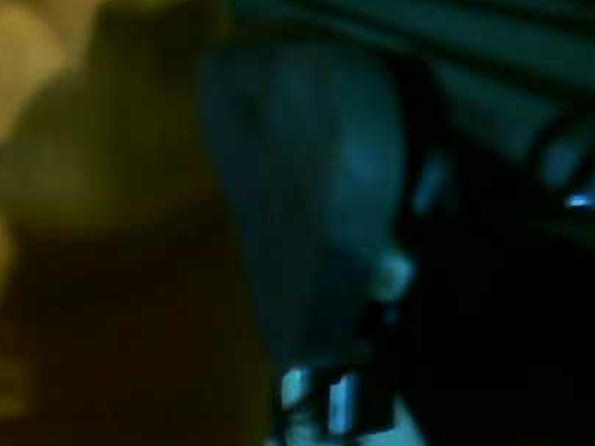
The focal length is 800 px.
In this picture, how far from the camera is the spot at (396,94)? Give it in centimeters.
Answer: Its depth is about 7.9 cm.
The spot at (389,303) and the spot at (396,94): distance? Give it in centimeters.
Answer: About 2.2 cm apart.
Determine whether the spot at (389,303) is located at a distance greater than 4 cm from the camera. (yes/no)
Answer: yes
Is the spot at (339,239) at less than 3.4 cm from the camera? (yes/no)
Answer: no
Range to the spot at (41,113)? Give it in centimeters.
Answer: 13.0 cm.
